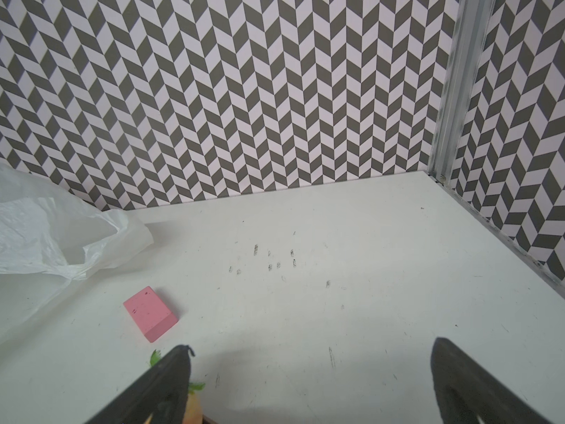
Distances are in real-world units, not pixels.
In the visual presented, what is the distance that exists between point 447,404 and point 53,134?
603 mm

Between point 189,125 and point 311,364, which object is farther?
point 189,125

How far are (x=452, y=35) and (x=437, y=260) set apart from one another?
1.071 feet

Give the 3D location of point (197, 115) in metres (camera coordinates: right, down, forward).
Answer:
(-0.145, -0.157, 0.418)

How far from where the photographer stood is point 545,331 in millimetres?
196

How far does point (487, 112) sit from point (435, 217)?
0.175 m

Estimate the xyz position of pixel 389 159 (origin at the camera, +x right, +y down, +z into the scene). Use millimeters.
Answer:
(209, -95, 456)

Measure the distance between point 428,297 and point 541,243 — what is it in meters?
0.195

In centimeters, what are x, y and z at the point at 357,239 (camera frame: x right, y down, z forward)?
(10.4, 3.5, 32.1)

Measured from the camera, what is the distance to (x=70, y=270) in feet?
0.899

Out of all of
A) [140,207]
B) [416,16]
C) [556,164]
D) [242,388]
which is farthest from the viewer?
[140,207]

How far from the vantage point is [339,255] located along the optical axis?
29.9 cm

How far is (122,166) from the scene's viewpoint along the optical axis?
460 mm

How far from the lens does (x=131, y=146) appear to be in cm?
44.2

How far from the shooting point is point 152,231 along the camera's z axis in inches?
15.72

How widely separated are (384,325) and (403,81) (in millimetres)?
365

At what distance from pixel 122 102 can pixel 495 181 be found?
605 mm

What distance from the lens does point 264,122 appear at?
1.390 feet

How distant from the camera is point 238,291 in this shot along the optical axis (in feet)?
0.898

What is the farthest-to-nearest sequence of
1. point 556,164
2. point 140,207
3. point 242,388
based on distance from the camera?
point 140,207 → point 556,164 → point 242,388

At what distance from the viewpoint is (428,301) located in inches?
9.14

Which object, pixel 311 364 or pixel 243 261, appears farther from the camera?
pixel 243 261

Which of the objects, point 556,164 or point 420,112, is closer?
point 556,164
